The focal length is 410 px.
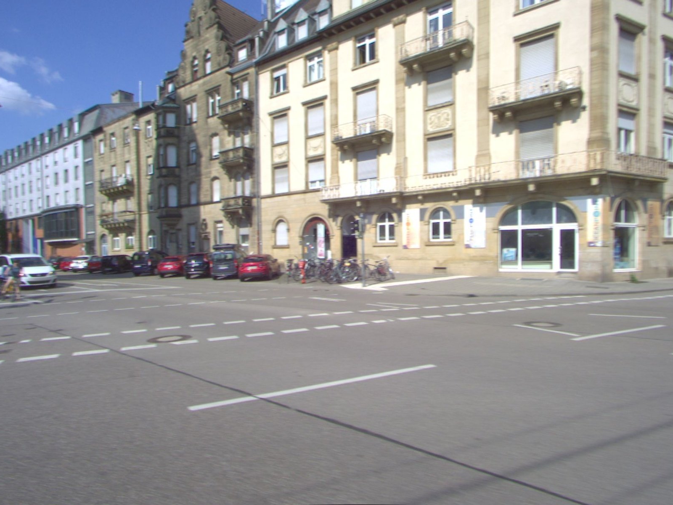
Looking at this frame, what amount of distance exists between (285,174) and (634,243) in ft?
72.8

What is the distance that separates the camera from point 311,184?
1160 inches

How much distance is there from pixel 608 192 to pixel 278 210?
2119 cm

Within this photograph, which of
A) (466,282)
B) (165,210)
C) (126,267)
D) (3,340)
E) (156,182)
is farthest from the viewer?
(156,182)

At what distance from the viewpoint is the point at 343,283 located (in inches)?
826

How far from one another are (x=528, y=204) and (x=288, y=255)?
17.0 metres

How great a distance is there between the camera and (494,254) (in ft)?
68.6

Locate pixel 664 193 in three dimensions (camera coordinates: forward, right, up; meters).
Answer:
(19.95, 16.35, 2.84)

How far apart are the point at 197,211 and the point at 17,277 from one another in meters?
21.9

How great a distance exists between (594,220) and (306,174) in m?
18.3

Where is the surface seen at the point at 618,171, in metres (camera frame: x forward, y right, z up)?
(18.35, 12.88, 3.57)

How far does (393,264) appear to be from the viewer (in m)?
24.8

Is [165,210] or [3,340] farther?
[165,210]

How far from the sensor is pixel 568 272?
18.9 meters

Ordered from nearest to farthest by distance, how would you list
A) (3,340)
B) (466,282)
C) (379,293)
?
(3,340), (379,293), (466,282)

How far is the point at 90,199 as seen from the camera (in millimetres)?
54428

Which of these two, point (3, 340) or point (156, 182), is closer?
point (3, 340)

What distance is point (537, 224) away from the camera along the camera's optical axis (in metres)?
19.8

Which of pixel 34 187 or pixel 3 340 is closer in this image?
pixel 3 340

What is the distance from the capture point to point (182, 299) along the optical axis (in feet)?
48.9

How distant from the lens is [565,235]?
921 inches

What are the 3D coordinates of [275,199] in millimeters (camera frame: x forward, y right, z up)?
(31444, -4541, 3846)

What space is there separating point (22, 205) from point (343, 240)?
68.6m
